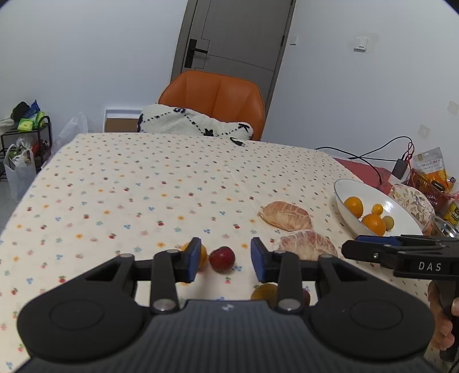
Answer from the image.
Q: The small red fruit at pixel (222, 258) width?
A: Close to 2 centimetres.
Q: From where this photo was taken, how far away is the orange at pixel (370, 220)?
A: About 26 centimetres from the camera.
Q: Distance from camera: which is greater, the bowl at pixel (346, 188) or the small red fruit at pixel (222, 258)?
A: the bowl
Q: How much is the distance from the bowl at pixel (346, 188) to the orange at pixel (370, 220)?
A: About 11 centimetres.
